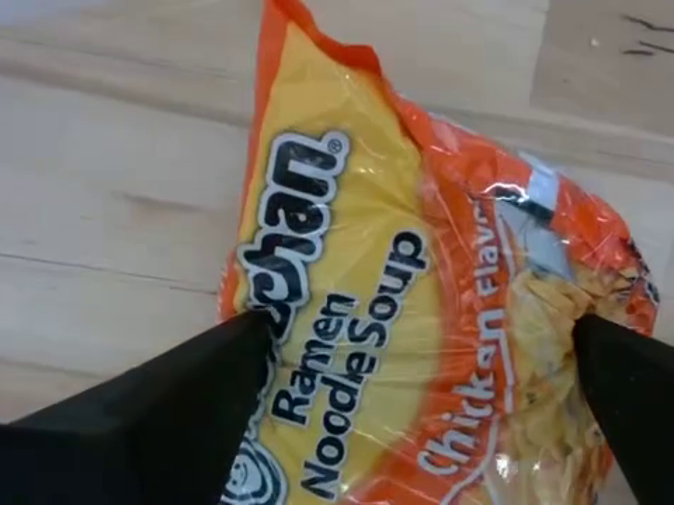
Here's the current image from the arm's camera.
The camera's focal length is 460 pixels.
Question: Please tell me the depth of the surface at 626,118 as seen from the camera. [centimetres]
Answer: 11.1 cm or so.

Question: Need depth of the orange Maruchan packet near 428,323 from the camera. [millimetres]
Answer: Looks like 97 mm.

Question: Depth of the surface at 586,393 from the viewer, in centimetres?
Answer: I'd estimate 9.5 cm.

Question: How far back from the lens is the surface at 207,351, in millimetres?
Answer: Somewhere near 84 mm.

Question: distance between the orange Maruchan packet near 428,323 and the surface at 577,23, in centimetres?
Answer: Roughly 8.3 cm in a straight line.

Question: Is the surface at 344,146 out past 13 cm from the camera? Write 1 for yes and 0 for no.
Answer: 0

